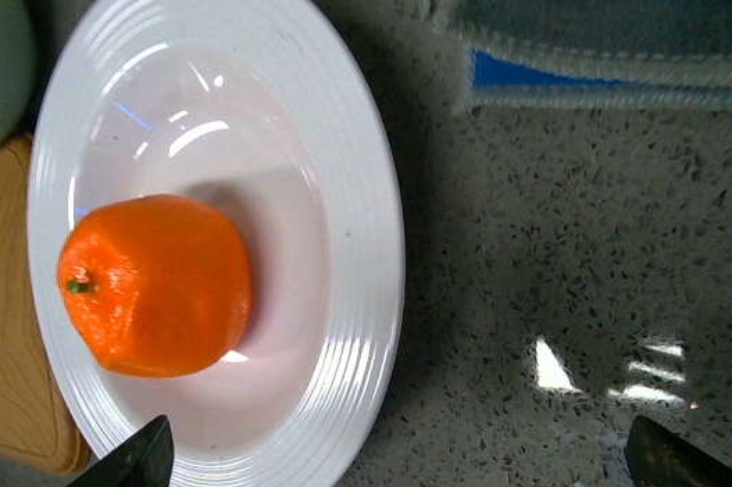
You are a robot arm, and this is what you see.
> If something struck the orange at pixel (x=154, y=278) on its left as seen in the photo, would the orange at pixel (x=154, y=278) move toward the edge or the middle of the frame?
the middle
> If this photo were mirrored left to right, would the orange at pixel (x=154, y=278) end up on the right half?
yes
